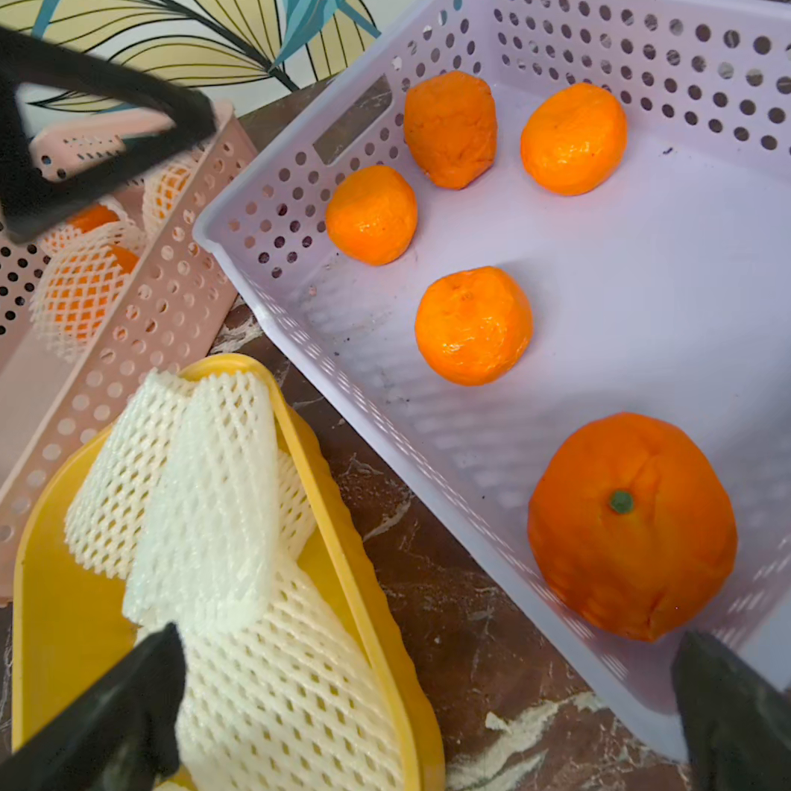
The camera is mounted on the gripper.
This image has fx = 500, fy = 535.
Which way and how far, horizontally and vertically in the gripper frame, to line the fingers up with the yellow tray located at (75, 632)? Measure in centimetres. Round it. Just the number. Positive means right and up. [-18, -14]
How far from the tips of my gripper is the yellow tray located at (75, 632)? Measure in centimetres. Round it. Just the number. 26
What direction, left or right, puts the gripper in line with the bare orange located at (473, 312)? right
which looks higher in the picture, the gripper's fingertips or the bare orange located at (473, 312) the bare orange located at (473, 312)
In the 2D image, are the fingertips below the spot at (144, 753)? no
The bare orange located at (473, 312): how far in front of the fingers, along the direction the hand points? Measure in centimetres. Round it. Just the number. 18
